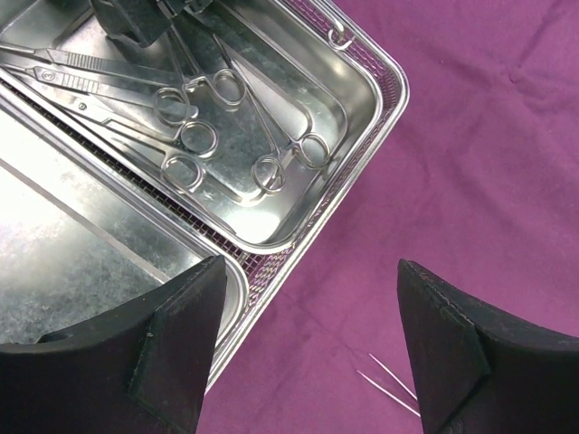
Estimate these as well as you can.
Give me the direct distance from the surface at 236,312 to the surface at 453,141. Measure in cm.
About 25.9 cm apart.
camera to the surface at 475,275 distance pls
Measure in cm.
I'd say 34.4 cm.
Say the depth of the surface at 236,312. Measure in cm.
Roughly 22.9 cm from the viewpoint.
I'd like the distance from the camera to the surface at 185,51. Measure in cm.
It's 29.5 cm away.
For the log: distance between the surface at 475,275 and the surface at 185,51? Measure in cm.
~30.6 cm
